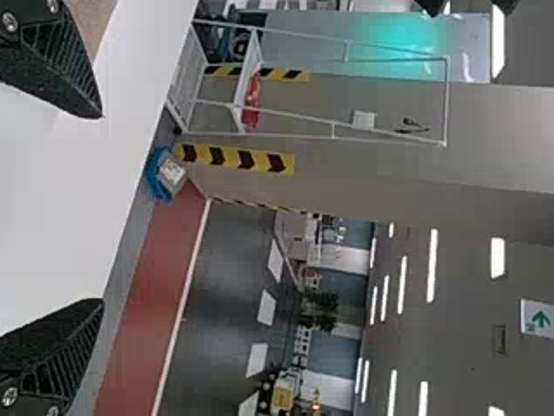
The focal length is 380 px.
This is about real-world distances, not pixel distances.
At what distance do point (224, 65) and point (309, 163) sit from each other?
0.947m

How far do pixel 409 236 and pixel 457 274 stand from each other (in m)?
3.536

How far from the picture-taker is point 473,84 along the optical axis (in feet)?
7.557

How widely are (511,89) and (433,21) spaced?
682 mm

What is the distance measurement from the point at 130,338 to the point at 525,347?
304.8 cm

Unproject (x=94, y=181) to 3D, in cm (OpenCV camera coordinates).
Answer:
(-22.8, -3.3, 45.2)

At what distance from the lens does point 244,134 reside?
2.261m

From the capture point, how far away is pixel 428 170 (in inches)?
84.73

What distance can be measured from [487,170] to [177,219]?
6.389ft

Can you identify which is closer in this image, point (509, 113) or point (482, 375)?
point (509, 113)

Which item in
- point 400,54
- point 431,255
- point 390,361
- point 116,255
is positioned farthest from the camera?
point 390,361

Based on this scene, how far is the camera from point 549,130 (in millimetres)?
2144

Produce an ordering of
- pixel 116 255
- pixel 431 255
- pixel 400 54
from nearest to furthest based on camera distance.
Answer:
pixel 116 255 < pixel 400 54 < pixel 431 255

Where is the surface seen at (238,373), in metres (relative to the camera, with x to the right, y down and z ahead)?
(-0.606, 2.523, 5.697)

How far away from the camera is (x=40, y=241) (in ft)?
1.240

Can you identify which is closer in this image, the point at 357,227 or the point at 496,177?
the point at 496,177

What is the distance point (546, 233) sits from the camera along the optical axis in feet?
8.147

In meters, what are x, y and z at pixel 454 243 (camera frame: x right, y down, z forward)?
(2.433, 0.490, 5.362)

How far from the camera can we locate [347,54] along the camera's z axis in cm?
237.8

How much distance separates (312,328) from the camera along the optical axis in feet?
48.998

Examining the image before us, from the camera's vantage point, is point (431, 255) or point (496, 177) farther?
point (431, 255)

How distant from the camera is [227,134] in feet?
7.616

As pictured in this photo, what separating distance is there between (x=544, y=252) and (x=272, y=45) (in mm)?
2625
